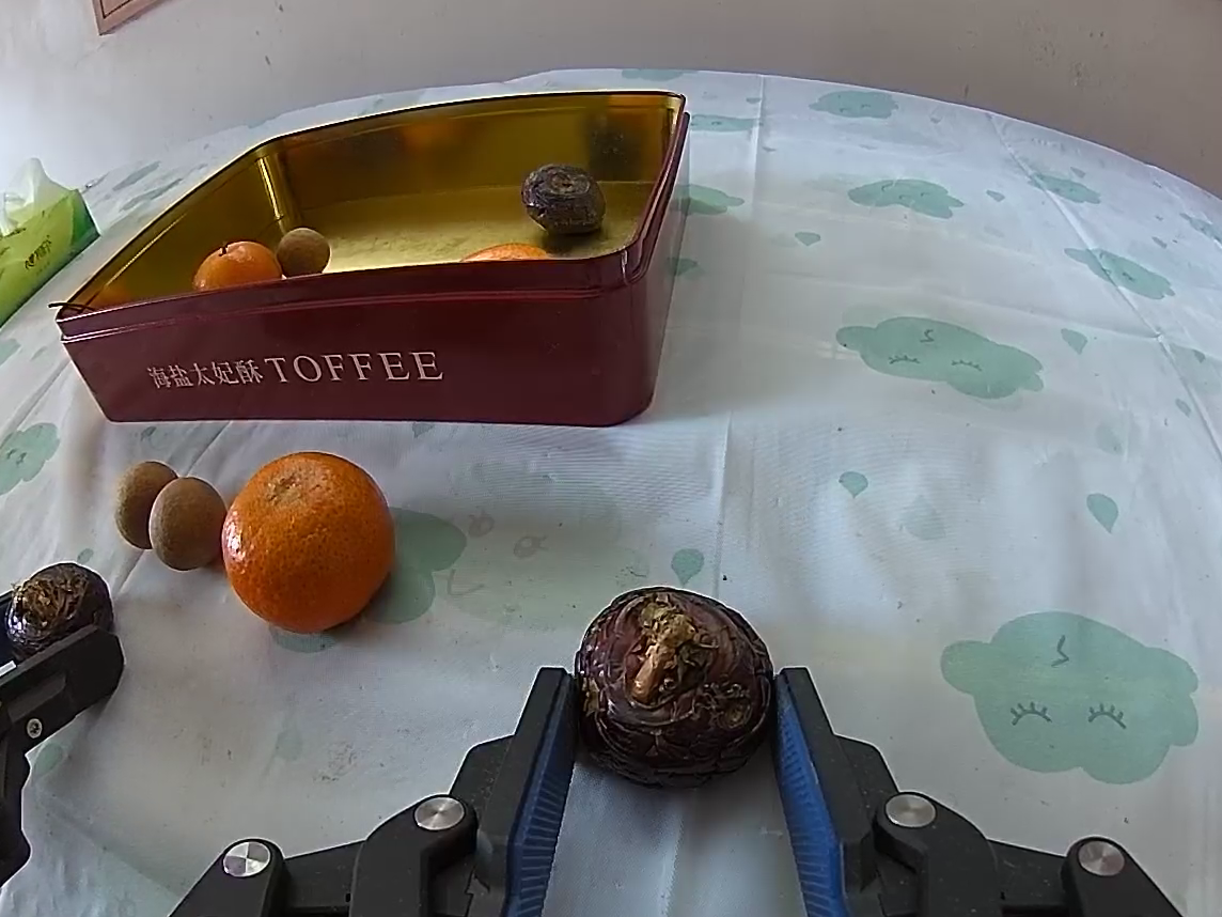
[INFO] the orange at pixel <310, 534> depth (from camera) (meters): 0.122
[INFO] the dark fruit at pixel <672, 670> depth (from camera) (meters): 0.108
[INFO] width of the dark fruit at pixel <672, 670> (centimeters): 3.4
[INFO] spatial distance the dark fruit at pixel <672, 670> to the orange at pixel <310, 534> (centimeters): 8.0
